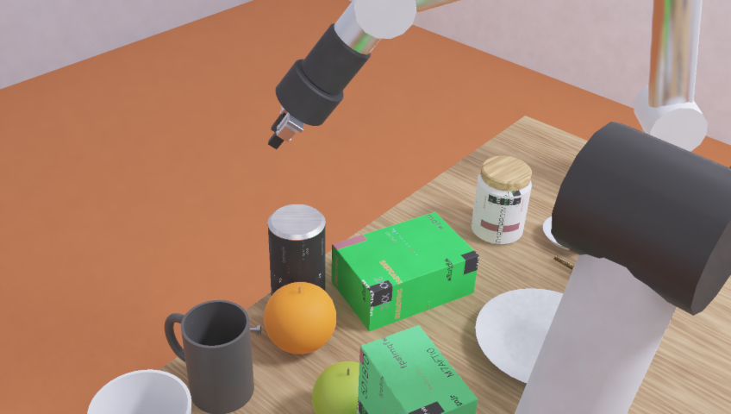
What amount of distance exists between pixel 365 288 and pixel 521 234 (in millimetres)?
282

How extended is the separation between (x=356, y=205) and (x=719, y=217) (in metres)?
2.121

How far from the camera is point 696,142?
107.7 centimetres

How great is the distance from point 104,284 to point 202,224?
1.187 feet

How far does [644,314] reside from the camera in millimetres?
519

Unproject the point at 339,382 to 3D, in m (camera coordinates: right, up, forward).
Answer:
(-0.026, -0.174, 0.794)

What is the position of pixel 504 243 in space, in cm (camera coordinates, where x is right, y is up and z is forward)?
(18.8, -4.9, 107.7)

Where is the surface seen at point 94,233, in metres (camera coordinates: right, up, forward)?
(-0.820, -0.080, 2.417)

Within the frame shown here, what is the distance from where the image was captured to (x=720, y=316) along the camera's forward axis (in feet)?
3.233

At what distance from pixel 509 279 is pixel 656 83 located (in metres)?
0.325

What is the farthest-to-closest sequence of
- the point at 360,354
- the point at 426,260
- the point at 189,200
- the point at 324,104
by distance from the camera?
the point at 189,200 > the point at 324,104 > the point at 426,260 > the point at 360,354

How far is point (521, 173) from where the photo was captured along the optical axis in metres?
1.038

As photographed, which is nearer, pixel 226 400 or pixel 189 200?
pixel 226 400

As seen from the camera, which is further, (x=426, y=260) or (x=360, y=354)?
(x=426, y=260)

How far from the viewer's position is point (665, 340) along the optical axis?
37.35 inches

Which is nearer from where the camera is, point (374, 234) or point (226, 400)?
point (226, 400)

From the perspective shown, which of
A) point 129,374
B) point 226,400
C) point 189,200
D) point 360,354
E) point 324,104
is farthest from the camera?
point 189,200

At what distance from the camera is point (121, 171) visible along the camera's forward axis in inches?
105.88

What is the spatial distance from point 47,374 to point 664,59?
5.291 ft

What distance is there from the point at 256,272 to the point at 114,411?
155.1cm

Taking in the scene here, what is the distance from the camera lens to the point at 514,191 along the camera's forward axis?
40.63 inches

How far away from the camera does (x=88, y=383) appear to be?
6.389 ft

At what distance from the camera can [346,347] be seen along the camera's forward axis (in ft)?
3.027
